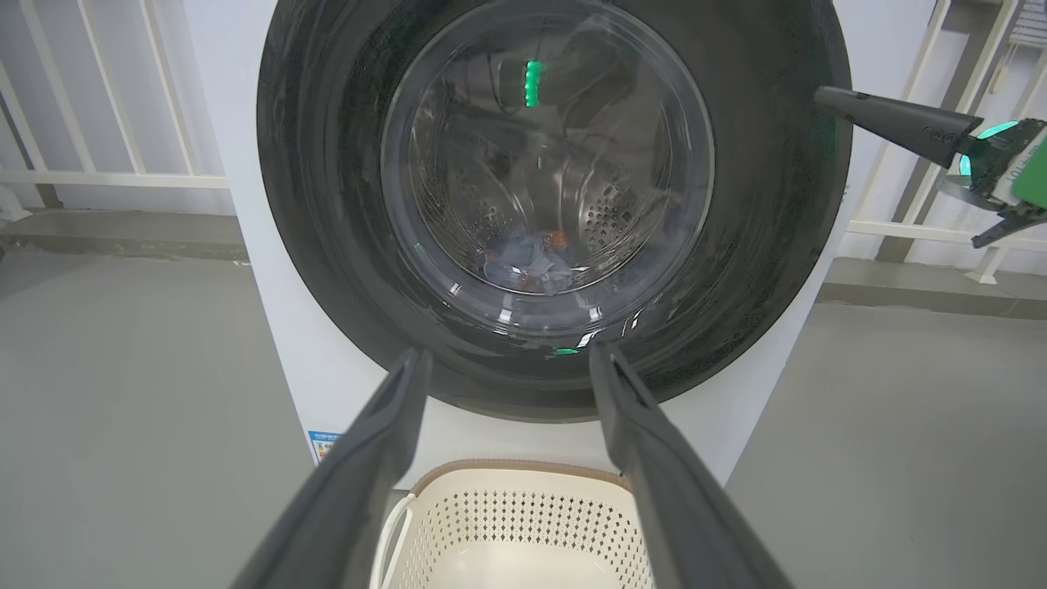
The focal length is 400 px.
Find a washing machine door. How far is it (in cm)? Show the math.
Location: (328, 204)
Endpoints: (271, 211), (835, 211)
Size in pixels = 835 - 271 = 564 px
True size ≈ 45.2 cm
Distance from the camera = focal length · true size / size in pixels = 400 · 45.2 / 564 = 32.1 cm
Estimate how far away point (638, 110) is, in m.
0.334
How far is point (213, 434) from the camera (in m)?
0.667
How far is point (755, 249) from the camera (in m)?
0.332
